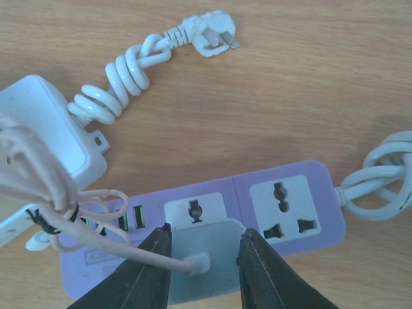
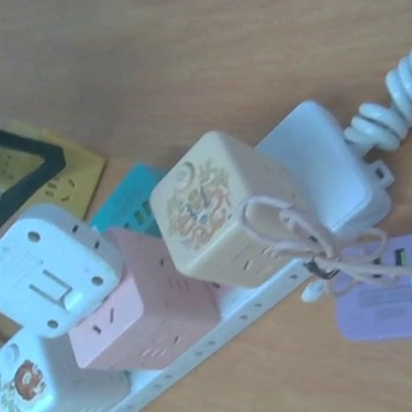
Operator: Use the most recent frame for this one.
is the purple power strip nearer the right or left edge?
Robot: right
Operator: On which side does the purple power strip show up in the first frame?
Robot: left
